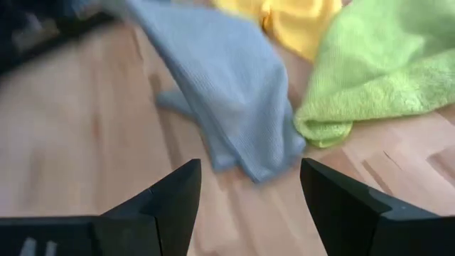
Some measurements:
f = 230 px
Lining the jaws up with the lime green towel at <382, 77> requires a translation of 13.9 centimetres to the right and 2.4 centimetres up.
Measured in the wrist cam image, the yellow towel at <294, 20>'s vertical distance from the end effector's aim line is 8.5 centimetres up.
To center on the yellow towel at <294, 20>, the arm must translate right.
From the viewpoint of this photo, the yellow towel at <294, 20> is 31.7 centimetres away.
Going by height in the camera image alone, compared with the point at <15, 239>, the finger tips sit higher.
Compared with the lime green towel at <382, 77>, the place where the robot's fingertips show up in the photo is lower.
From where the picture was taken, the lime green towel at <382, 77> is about 22.9 centimetres away.
